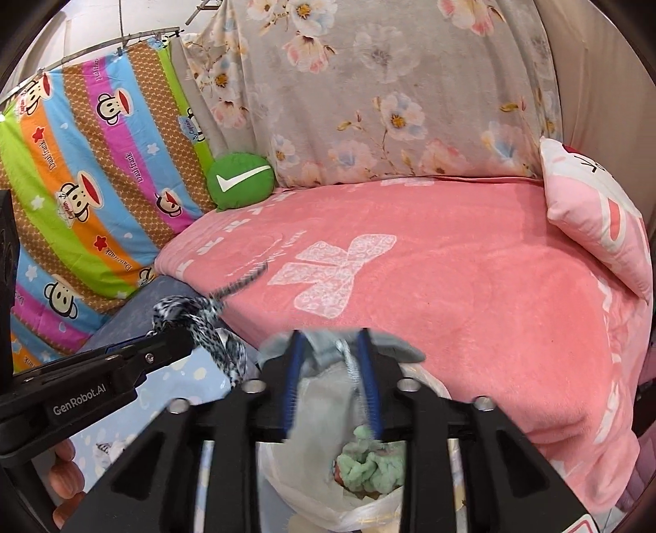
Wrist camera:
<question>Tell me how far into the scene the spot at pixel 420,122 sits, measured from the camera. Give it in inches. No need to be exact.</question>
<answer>26</answer>
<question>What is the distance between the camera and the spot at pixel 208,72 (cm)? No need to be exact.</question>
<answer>80</answer>
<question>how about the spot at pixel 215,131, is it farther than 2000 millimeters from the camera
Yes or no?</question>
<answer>No</answer>
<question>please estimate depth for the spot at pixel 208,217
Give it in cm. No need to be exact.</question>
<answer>115</answer>
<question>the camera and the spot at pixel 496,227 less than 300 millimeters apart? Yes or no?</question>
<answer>No</answer>
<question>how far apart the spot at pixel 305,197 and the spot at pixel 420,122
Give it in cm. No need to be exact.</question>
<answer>55</answer>
